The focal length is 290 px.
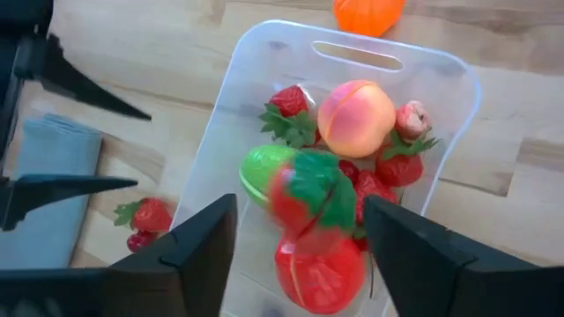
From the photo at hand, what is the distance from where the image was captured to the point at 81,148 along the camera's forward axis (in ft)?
1.08

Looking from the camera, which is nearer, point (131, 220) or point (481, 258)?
point (481, 258)

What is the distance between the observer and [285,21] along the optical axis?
26.3 centimetres

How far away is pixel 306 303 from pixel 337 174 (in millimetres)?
83

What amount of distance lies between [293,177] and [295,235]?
3.6 cm

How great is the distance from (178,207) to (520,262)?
10.60 inches

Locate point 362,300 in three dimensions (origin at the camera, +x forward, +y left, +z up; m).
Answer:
(0.217, -0.062, -0.109)

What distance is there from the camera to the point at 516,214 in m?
0.19

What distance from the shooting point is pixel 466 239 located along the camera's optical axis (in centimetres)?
7.0

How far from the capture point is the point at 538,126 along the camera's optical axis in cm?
19.2

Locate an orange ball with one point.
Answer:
(369,13)

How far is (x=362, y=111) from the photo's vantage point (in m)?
0.18

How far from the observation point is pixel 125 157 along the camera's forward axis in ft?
1.03

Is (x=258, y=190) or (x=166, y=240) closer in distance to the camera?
(x=166, y=240)

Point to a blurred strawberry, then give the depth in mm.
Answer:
(308,195), 166 mm

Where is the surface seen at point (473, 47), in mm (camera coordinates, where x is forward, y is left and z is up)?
(210, -143, 82)

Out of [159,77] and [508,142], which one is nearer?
[508,142]

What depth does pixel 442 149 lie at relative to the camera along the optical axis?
0.689ft
